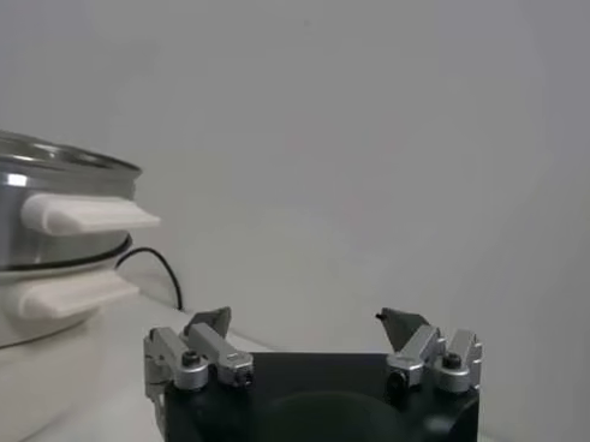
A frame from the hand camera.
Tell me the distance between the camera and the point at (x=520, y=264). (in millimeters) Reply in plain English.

Approximately 457 millimetres.

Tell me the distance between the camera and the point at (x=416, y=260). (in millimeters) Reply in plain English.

Approximately 499 millimetres.

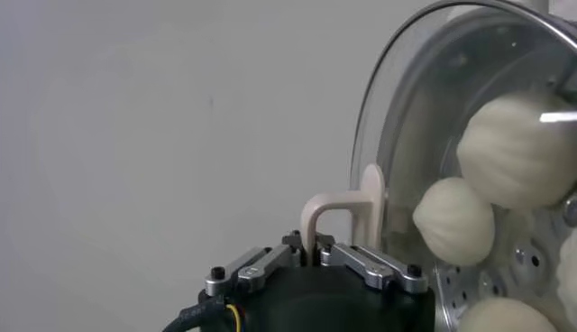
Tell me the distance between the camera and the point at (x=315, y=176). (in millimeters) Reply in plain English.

Approximately 529 millimetres.

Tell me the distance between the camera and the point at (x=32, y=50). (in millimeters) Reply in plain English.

Approximately 506 millimetres.

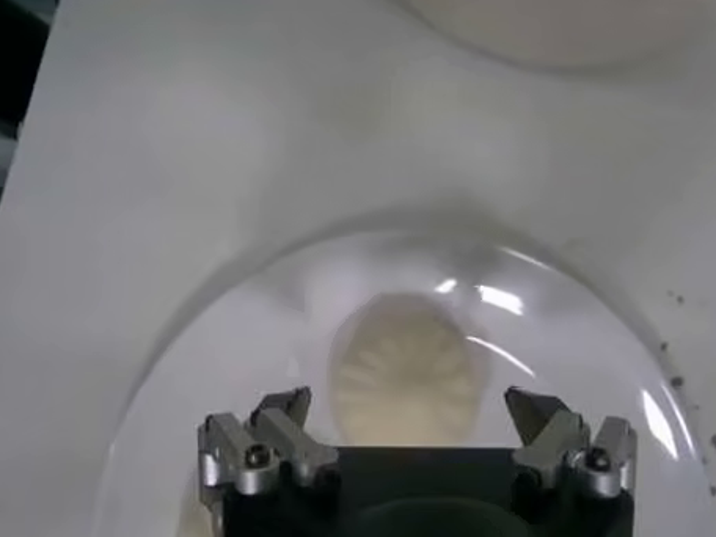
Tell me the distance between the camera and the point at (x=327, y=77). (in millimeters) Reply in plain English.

Approximately 323 millimetres.

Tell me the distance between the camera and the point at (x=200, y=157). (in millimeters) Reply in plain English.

Approximately 313 millimetres.

